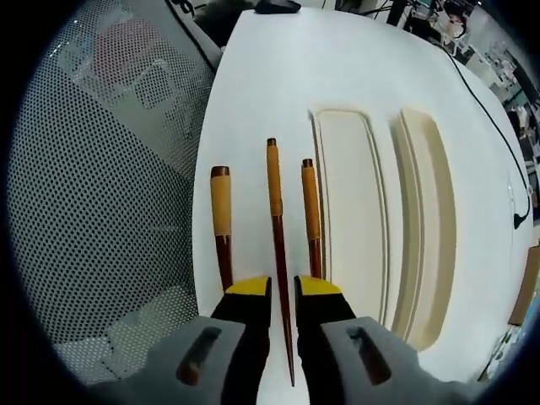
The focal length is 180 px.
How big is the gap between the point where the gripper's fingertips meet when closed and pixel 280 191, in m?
0.062

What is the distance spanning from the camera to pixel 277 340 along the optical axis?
110 millimetres

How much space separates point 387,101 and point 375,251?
0.538 ft

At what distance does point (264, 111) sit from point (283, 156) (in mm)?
51

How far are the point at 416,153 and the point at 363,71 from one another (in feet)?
0.428

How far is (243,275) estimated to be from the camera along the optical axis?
0.123 metres

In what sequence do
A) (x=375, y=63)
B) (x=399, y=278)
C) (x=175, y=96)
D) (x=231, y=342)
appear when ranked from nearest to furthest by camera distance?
(x=231, y=342), (x=399, y=278), (x=175, y=96), (x=375, y=63)

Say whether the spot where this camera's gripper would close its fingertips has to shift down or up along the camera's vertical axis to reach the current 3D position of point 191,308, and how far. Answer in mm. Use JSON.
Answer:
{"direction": "down", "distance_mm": 55}

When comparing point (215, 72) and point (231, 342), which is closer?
point (231, 342)

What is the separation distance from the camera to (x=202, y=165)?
144 millimetres

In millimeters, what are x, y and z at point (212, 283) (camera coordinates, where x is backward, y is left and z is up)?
(-122, 53, -67)

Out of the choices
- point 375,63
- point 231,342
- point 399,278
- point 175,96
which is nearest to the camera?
point 231,342

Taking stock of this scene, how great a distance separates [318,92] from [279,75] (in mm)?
49

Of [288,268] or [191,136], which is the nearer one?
[288,268]

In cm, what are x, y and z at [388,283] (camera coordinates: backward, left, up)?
(-11.6, -9.1, -7.2)

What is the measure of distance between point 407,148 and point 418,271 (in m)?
0.109

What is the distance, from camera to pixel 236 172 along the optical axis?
0.141 metres

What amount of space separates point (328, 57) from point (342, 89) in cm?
6.8

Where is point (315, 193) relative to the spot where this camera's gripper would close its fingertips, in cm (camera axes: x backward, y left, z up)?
(-0.5, -1.6, 5.8)

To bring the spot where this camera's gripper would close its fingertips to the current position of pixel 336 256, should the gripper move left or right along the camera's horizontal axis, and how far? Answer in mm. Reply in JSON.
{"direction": "right", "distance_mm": 31}

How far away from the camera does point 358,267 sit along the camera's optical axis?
0.121m

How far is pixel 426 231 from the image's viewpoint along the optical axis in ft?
0.359

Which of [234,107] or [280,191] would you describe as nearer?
[280,191]

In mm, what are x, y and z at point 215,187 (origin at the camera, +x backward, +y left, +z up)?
(-134, 50, 8)

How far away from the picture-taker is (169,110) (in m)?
0.139

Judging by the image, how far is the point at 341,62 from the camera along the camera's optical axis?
0.563 feet

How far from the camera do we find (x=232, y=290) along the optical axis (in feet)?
0.282
